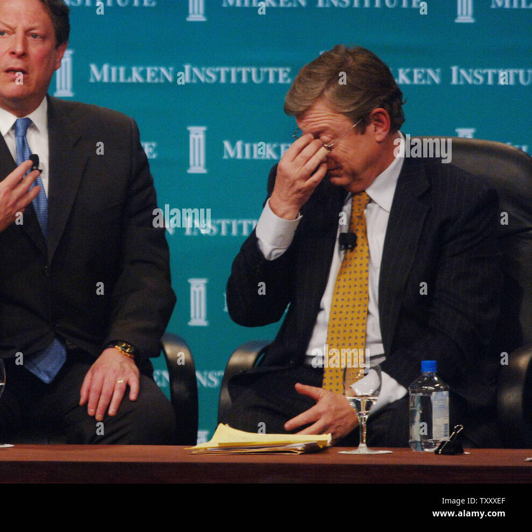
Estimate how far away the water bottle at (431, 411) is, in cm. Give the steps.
Edges: (428, 360), (429, 451)
True span ≈ 20.7 cm
Apparent span = √((429 - 428)² + (451 - 360)²) = 91 px
Focal length ≈ 1820 px
Depth = focal length · true span / apparent span = 1820 · 20.7 / 91 = 414.0 cm
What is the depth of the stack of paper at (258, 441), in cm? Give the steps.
Edges: (197, 445), (329, 446)
True span ≈ 27.6 cm
Apparent span = √((329 - 197)² + (446 - 445)²) = 132 px
Depth = focal length · true span / apparent span = 1820 · 27.6 / 132 = 380.5 cm
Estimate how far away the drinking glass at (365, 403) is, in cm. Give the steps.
Edges: (366, 365), (377, 454)
True span ≈ 20.1 cm
Apparent span = √((377 - 366)² + (454 - 365)²) = 90 px
Depth = focal length · true span / apparent span = 1820 · 20.1 / 90 = 406.5 cm
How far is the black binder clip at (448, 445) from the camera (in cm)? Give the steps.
Edges: (456, 425), (456, 455)
True span ≈ 6.4 cm
Apparent span = 455 - 425 = 30 px
Depth = focal length · true span / apparent span = 1820 · 6.4 / 30 = 388.3 cm
